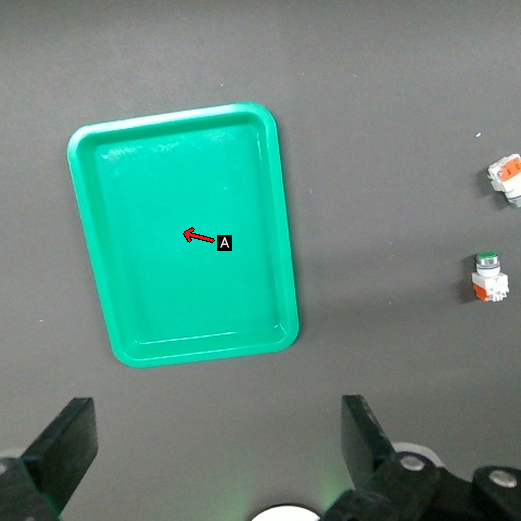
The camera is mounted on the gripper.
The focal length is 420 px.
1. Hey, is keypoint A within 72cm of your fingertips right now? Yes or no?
Yes
